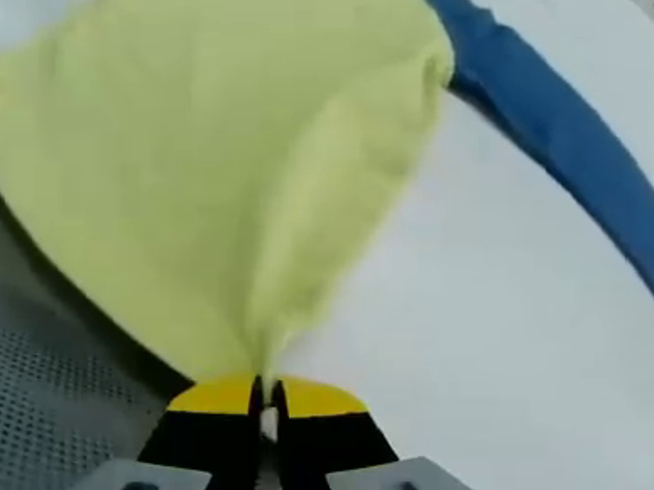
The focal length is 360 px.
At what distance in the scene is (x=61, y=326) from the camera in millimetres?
133

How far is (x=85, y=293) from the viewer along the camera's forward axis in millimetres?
138

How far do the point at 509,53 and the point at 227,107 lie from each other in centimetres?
24.1

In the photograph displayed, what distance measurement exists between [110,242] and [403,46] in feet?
0.745

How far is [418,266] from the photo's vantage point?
0.539 ft

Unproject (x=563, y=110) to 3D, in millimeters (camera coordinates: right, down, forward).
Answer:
(194, -100, 226)

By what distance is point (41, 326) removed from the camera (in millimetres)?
130

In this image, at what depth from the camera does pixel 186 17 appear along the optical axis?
0.756 ft

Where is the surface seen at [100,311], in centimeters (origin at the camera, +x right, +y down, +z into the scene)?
(-10.2, 3.3, 13.9)

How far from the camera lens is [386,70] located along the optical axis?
200 millimetres

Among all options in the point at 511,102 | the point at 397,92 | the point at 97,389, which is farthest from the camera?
the point at 511,102

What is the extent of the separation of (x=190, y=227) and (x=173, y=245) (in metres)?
0.012

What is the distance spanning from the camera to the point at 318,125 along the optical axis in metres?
0.179

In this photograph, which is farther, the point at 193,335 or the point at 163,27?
the point at 163,27

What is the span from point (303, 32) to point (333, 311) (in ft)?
0.647

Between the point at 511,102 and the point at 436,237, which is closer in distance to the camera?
the point at 436,237

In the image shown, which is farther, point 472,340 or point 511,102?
point 511,102

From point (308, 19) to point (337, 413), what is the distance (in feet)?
0.863

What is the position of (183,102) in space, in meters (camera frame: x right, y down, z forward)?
(-0.085, -0.086, 0.191)

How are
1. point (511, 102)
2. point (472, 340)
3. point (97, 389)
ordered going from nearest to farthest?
point (97, 389)
point (472, 340)
point (511, 102)

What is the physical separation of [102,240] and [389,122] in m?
0.164

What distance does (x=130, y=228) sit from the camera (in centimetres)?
15.5

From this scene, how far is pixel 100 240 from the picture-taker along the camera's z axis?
0.494 feet
